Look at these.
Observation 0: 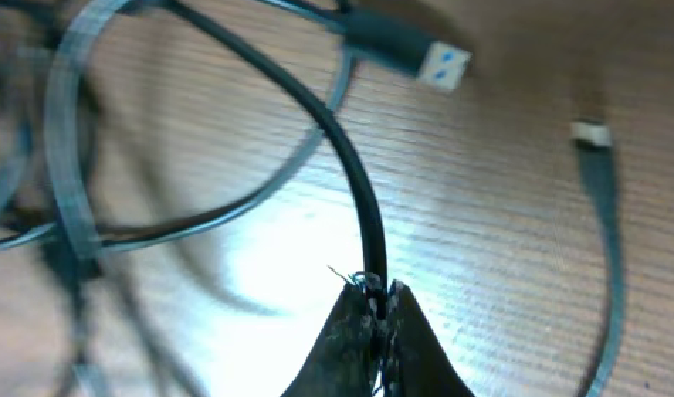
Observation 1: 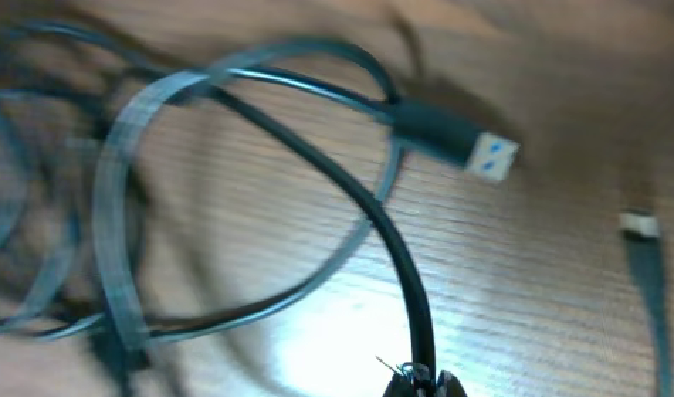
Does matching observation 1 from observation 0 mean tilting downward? No
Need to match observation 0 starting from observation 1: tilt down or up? Down
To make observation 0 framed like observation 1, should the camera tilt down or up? Up
